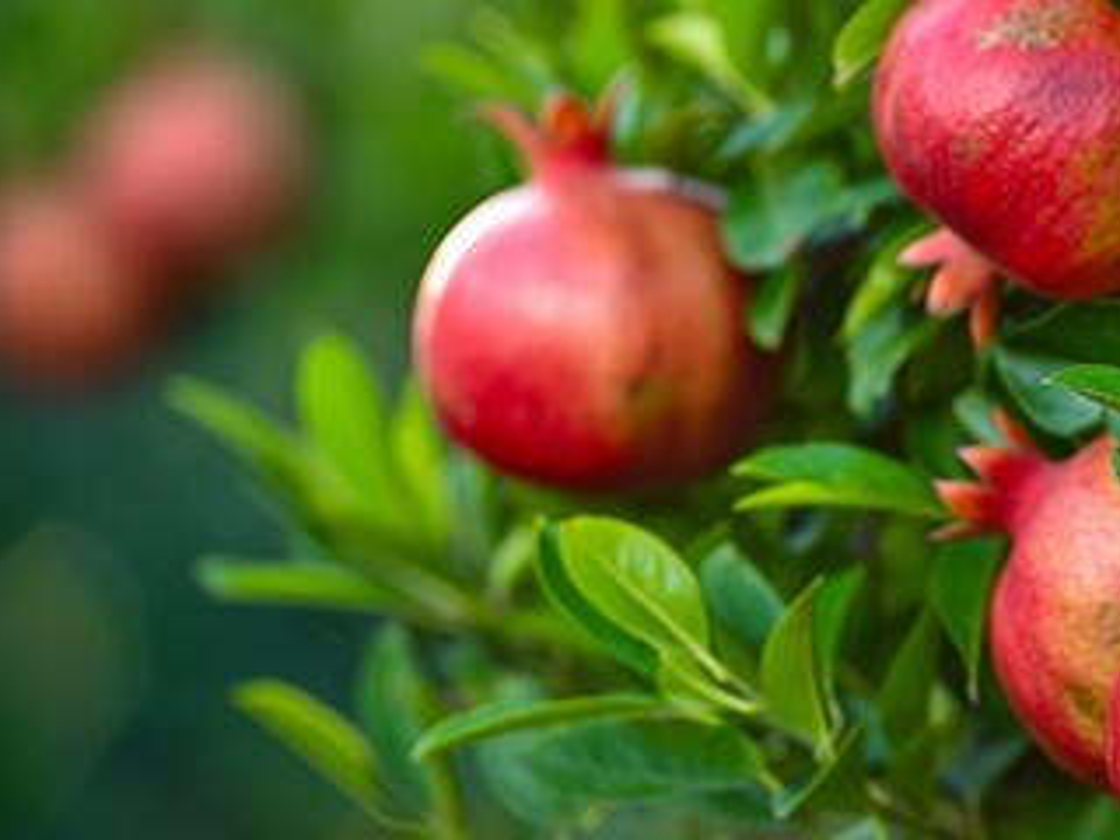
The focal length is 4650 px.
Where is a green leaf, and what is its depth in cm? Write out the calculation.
Position in the image: (631, 761)
Edges: (484, 761), (764, 764)
Span in pixels = √((764 - 484)² + (764 - 761)²) = 280 px
Real span ≈ 6.3 cm
Distance from the camera = focal length × real span / span in pixels = 4650 × 6.3 / 280 = 104.6 cm
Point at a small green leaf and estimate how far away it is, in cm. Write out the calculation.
Position in the image: (533, 719)
Edges: (421, 736), (680, 712)
Span in pixels = √((680 - 421)² + (736 - 712)²) = 260 px
Real span ≈ 5.7 cm
Distance from the camera = focal length × real span / span in pixels = 4650 × 5.7 / 260 = 101.9 cm
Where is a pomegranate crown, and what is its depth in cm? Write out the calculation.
Position in the image: (558, 131)
Edges: (491, 124), (614, 120)
Span in pixels = √((614 - 491)² + (124 - 120)²) = 123 px
Real span ≈ 3.0 cm
Distance from the camera = focal length × real span / span in pixels = 4650 × 3.0 / 123 = 113.4 cm
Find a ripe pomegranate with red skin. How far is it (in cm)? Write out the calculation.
Position in the image: (589, 320)
Edges: (495, 113), (670, 481)
Span in pixels = √((670 - 495)² + (481 - 113)²) = 407 px
Real span ≈ 9.6 cm
Distance from the camera = focal length × real span / span in pixels = 4650 × 9.6 / 407 = 109.7 cm
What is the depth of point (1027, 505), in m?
0.975
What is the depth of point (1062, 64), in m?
0.954
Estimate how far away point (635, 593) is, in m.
1.031
